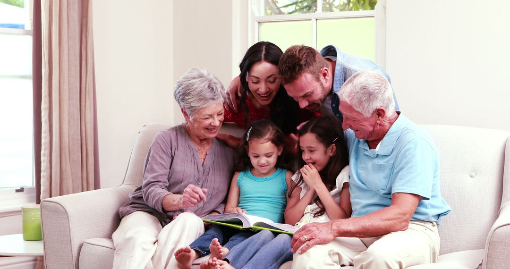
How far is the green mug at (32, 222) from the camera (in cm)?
232.2
